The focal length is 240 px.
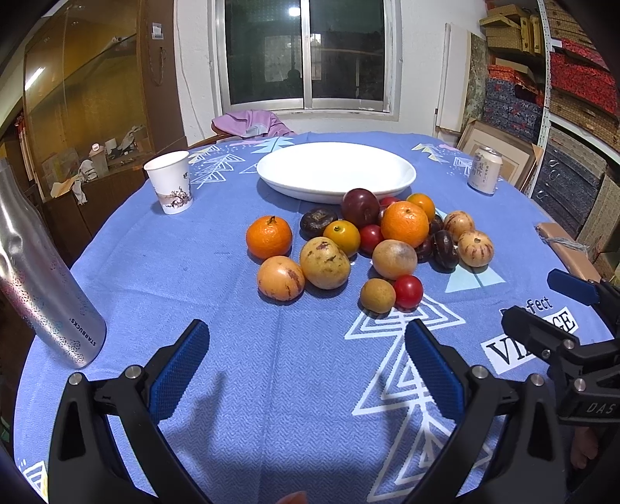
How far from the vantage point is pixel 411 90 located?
115.8 centimetres

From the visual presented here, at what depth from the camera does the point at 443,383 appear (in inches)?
2.59

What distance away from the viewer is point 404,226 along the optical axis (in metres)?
0.197

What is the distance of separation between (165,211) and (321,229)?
0.828ft

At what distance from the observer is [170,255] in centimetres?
24.8

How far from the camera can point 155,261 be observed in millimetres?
239

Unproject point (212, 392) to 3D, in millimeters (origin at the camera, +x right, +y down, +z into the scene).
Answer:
(-65, 94, 135)

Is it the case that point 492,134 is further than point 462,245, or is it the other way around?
point 492,134

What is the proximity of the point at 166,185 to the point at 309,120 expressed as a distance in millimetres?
1276

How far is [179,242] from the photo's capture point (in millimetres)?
267

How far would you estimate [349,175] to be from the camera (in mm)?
387

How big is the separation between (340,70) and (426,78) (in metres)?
0.568

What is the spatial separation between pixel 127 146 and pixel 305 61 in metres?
1.232

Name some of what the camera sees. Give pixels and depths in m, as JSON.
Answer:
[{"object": "dark plum", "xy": [359, 202], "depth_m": 0.225}, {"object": "empty white plate", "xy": [335, 171], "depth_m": 0.401}, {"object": "drink can", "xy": [483, 170], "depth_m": 0.346}, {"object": "small mandarin", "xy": [268, 237], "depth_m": 0.220}, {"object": "red tomato", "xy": [408, 291], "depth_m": 0.178}, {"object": "paper cup", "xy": [171, 181], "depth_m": 0.291}]

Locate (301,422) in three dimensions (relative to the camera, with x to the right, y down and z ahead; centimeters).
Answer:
(-0.3, 10.4, 12.1)

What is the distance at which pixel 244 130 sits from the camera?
3.482 feet

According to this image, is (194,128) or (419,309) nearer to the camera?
(419,309)

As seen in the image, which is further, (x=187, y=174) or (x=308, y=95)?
(x=308, y=95)
